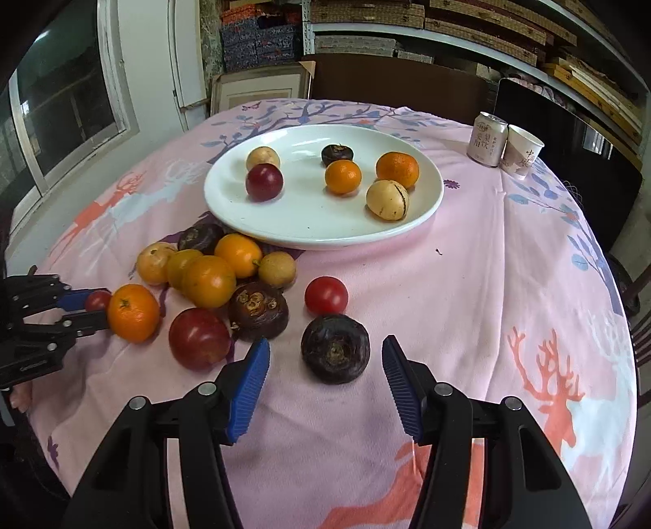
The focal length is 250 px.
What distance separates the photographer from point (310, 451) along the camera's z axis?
0.381 feet

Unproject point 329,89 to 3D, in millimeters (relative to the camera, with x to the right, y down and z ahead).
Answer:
(11, -916, 970)

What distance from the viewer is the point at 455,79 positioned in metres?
0.724

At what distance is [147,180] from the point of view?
312 millimetres

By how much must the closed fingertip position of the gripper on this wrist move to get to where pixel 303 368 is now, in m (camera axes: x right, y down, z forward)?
(-0.016, 0.021, 0.021)

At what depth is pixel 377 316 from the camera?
0.173 meters

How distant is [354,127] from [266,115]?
11.13 inches

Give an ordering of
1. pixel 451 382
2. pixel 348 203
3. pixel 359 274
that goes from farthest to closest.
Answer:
pixel 348 203 > pixel 359 274 > pixel 451 382

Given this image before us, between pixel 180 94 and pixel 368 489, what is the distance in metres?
1.675

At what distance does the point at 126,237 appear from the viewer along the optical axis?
0.232m

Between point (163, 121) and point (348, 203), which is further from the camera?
point (163, 121)

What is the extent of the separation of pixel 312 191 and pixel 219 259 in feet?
0.465

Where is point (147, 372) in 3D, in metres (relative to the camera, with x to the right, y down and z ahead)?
(-0.133, 0.070, 0.141)

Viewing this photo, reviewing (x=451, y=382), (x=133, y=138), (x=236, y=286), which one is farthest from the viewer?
(x=133, y=138)

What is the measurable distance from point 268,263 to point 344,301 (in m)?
0.060

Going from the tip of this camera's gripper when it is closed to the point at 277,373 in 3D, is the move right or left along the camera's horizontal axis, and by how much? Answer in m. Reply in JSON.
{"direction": "left", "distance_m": 0.032}

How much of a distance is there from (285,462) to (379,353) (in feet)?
0.297

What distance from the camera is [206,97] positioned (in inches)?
44.04

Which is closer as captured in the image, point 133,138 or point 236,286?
point 236,286

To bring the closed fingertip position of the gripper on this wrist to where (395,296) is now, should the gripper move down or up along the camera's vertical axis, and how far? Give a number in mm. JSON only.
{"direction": "up", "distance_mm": 22}

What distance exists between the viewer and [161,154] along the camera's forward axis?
1.246 ft

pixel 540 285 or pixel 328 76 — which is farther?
pixel 328 76

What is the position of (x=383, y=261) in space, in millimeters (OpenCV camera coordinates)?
(47, -13, 204)

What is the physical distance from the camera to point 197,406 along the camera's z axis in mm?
65

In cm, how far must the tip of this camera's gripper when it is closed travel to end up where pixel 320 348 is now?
0.9

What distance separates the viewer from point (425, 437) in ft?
0.201

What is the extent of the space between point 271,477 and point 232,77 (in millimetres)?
1621
